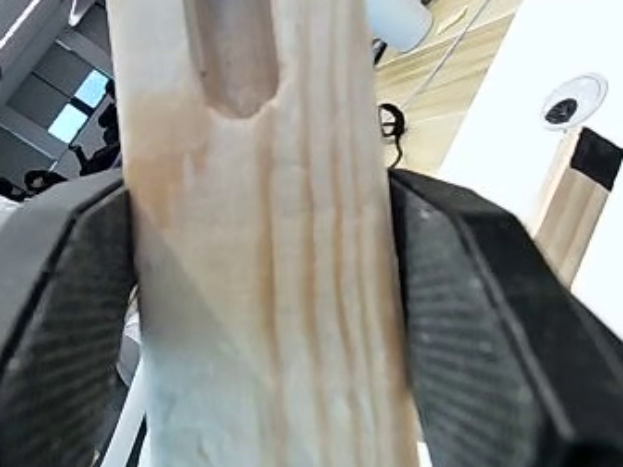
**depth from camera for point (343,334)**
Point (343,334) sits about 8.5 cm away.

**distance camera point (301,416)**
The depth is 8.6 cm.

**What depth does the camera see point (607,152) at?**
Maybe 25.5 cm.

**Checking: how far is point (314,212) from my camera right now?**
Depth: 8.3 cm.

